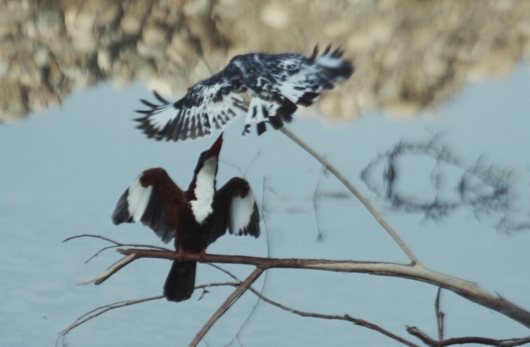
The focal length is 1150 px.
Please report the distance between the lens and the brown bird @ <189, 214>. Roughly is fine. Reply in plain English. Looking through the camera, the brown bird @ <189, 214> is about 7 ft away.
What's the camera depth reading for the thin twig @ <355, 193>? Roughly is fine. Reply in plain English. The distance from the camera to the thin twig @ <355, 193> is 7 ft.
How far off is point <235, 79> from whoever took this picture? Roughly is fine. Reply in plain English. The distance between the lens and point <235, 79> is 6 ft.
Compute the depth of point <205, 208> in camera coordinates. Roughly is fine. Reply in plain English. The range from the camera to point <205, 208> is 7 ft.
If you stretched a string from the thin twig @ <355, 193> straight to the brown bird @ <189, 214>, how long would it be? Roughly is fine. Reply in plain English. The real-world distance between the thin twig @ <355, 193> and the brown bird @ <189, 214> is approximately 1 ft.
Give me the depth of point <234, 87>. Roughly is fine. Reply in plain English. Relative to the camera, point <234, 87> sits at a depth of 6 ft.
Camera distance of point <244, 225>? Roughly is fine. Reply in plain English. From the lens, point <244, 225> is about 7 ft away.
